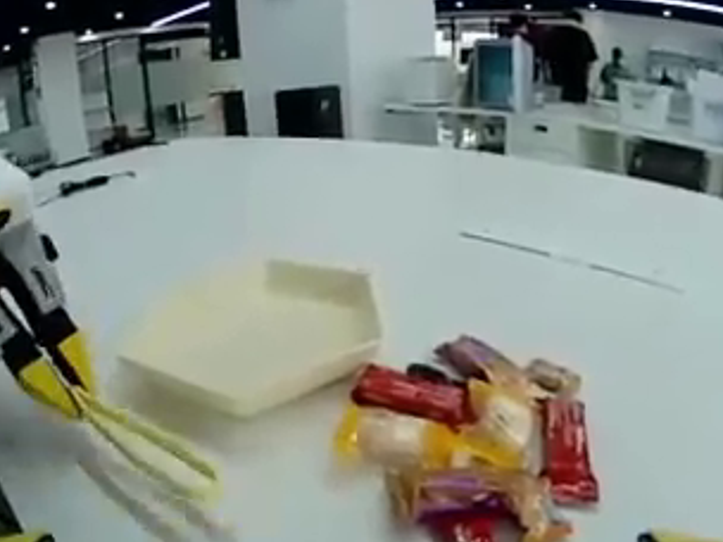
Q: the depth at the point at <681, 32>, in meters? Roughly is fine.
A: 5.34 m or so.
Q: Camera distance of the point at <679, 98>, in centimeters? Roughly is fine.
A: About 199 cm from the camera.
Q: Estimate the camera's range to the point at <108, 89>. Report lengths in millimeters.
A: Depth: 5904 mm.
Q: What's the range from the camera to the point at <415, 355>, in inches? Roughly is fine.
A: Its depth is about 15 in.
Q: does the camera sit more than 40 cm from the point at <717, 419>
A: No.
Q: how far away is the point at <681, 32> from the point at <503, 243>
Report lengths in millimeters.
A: I'd say 7211 mm.
